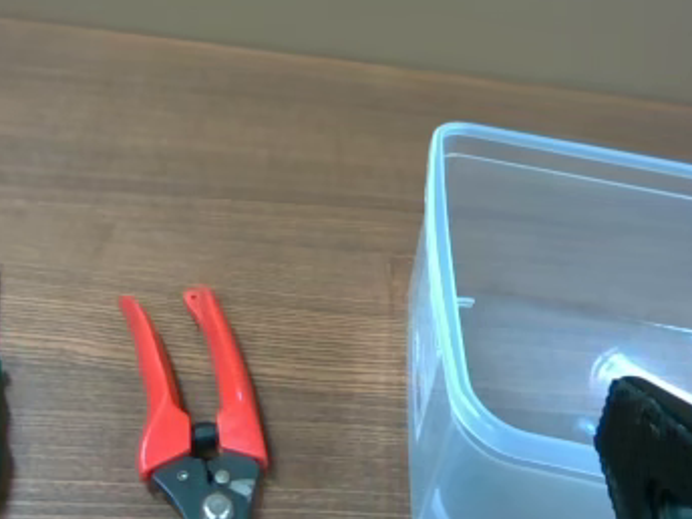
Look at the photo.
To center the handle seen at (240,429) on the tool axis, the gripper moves 2.2 centimeters left and 13.6 centimeters down.
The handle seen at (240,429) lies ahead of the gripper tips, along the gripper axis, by 12.2 centimeters.
